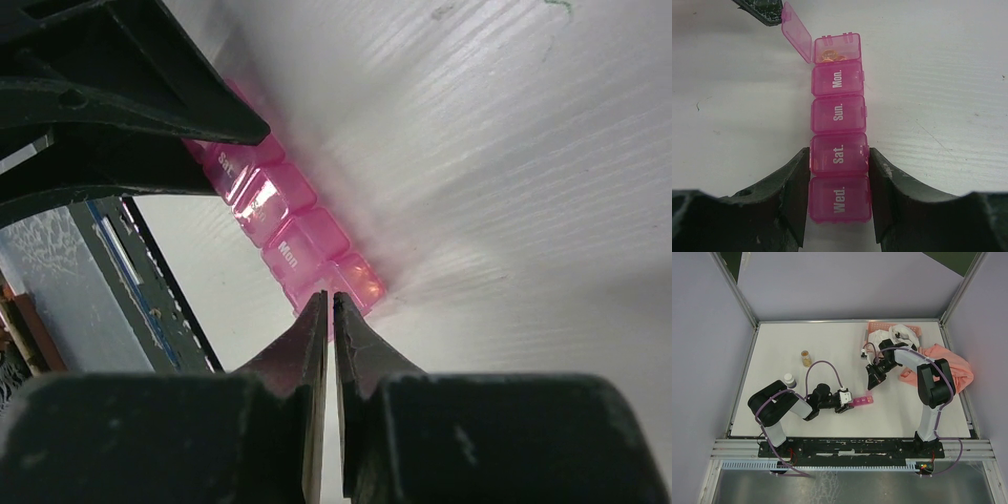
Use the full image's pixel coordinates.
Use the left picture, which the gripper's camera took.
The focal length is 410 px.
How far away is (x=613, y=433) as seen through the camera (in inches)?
1.25

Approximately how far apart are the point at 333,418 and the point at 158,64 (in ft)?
0.720

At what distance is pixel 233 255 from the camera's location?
26.9 cm

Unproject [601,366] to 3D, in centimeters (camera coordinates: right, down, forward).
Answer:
(9.7, 4.2, 14.9)

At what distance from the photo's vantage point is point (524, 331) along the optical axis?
162 mm

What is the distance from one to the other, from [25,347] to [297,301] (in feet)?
2.069

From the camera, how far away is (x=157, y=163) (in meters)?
0.212

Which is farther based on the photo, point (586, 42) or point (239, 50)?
point (239, 50)

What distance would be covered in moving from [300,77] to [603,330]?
161 millimetres

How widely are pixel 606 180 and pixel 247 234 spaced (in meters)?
0.156

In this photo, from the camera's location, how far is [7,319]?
624 mm

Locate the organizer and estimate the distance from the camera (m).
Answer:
(304, 237), 0.188 m

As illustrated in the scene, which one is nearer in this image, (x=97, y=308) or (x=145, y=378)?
(x=145, y=378)

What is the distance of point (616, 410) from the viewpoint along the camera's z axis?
3.3 centimetres

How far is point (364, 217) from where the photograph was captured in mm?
192

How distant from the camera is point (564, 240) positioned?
0.466 ft

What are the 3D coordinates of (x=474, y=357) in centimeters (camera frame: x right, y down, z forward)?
(6.1, 4.6, 18.1)

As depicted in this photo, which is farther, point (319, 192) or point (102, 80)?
point (319, 192)
